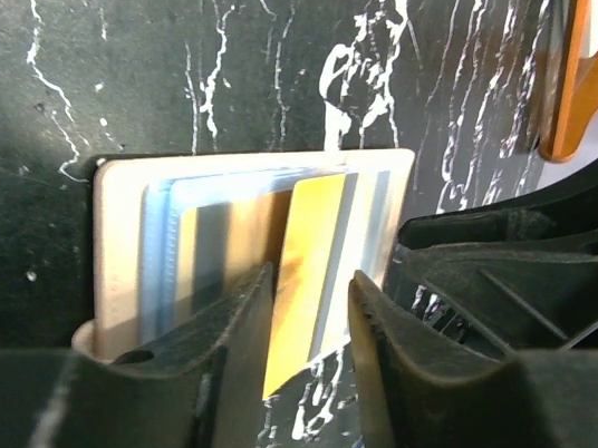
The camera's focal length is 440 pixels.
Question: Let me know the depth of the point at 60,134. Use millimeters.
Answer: 93 millimeters.

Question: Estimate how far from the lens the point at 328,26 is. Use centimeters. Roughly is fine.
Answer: 15 centimeters.

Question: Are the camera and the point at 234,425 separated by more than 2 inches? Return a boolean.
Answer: True

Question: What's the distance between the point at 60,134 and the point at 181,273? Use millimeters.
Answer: 48 millimeters.

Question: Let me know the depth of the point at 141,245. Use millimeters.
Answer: 112 millimeters.

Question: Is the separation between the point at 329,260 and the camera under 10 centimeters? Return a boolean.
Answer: False

